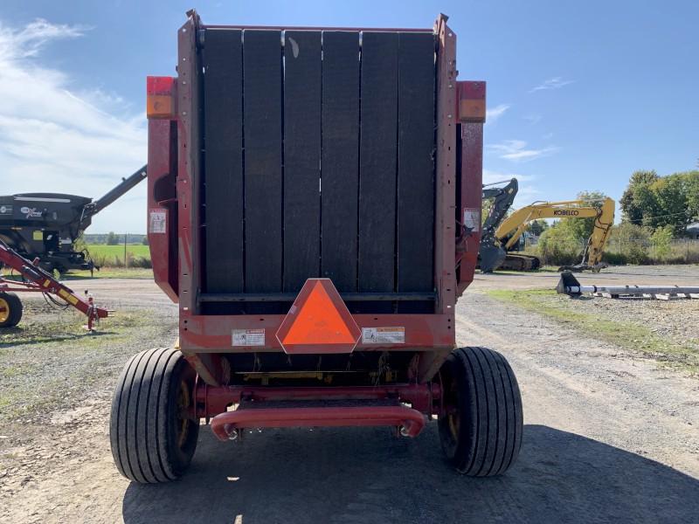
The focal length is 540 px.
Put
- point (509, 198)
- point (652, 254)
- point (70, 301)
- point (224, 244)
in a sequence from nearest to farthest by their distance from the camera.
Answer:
point (224, 244) → point (70, 301) → point (509, 198) → point (652, 254)

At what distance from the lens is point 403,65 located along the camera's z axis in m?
3.55

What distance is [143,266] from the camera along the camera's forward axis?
34.5 meters

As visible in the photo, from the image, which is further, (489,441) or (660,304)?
(660,304)

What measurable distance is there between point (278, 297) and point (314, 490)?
143 cm

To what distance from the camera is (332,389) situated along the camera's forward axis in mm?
3834

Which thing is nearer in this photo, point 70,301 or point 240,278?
point 240,278

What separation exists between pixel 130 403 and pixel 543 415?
4.03 meters

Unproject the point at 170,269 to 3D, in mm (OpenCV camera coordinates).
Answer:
(-1159, 48, 3480)

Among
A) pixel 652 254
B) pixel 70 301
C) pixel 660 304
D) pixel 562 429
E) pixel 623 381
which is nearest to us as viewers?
pixel 562 429

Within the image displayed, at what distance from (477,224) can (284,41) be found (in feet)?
5.75

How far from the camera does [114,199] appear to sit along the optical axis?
2108 cm

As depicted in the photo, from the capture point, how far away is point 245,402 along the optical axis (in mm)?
3721

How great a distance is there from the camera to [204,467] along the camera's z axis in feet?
13.8

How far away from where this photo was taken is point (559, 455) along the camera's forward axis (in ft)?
14.7

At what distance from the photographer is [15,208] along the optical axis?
22.6m

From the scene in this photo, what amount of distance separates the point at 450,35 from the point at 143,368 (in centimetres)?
306

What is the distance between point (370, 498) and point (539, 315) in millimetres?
10486

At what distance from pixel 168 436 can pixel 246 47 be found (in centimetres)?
266

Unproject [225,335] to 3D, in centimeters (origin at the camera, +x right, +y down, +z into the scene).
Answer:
(-76, 45, 330)

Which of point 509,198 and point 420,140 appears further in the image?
point 509,198

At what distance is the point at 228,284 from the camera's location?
11.6ft

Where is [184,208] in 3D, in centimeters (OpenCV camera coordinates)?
(-100, -32, 324)
